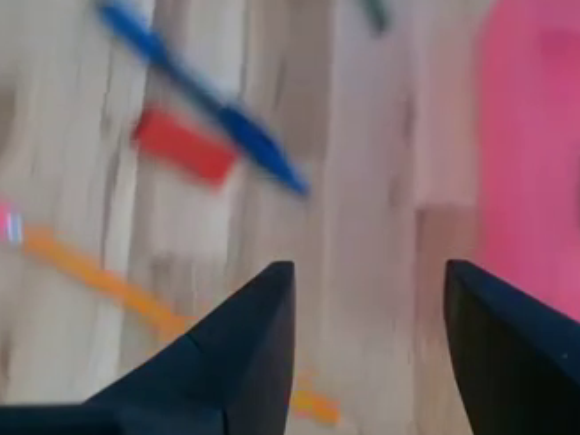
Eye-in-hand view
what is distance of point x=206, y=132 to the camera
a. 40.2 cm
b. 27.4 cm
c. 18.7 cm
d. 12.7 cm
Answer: b
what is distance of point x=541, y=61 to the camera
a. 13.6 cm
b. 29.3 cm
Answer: b
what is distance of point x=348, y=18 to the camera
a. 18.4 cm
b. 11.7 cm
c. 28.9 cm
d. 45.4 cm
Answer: c
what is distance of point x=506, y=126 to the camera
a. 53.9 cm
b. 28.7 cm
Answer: b
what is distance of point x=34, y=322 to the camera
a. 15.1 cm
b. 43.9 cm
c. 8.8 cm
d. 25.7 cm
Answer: d
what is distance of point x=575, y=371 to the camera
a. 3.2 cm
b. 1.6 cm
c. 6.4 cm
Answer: c
